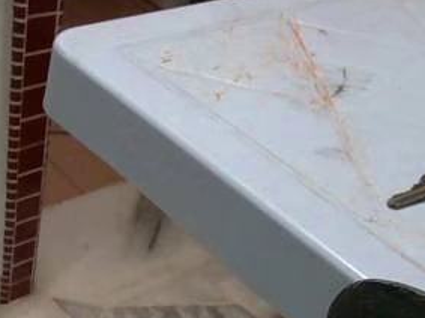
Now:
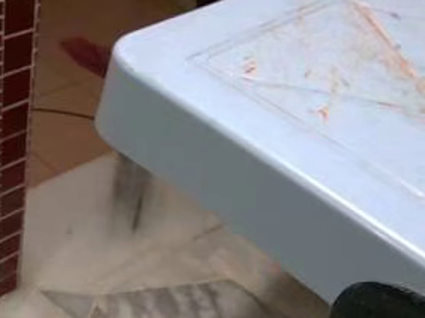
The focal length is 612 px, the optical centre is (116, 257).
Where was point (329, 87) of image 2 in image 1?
[232, 78]
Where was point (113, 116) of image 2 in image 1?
[52, 93]
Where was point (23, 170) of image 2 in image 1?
[39, 179]
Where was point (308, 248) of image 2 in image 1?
[185, 198]
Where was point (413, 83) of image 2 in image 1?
[313, 81]
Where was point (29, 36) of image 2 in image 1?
[49, 56]
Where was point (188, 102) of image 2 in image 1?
[102, 79]
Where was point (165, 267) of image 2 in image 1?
[175, 287]
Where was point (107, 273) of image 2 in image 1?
[117, 288]
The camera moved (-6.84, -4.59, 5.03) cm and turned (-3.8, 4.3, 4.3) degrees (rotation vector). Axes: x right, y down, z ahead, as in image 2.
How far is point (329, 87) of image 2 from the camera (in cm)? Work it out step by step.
In image 1: (232, 78)
Lens distortion: small
With the camera's turn undone = (232, 78) rotated by (3.8, -4.3, -4.3) degrees = (172, 29)
Disparity in x = 172 - 329 = -157 px
Pixels from centre = 172 - 116 = 56 px
Depth = (focal length · move right - pixels from centre · move ahead) / disparity = (612 · (-6.84) - 56 · 5.03) / (-157) = (-4186.08 - 281.68) / (-157) = -4467.76 / (-157) = 28.5 cm
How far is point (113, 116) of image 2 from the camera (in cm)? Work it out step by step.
In image 1: (52, 93)
Lens distortion: small
With the camera's turn undone = (52, 93) rotated by (3.8, -4.3, -4.3) degrees = (-11, 54)
Disparity in x = -11 - 113 = -124 px
Pixels from centre = -11 - 116 = -127 px
Depth = (focal length · move right - pixels from centre · move ahead) / disparity = (612 · (-6.84) - (-127) · 5.03) / (-124) = (-4186.08 - (-638.81)) / (-124) = -3547.27 / (-124) = 28.6 cm
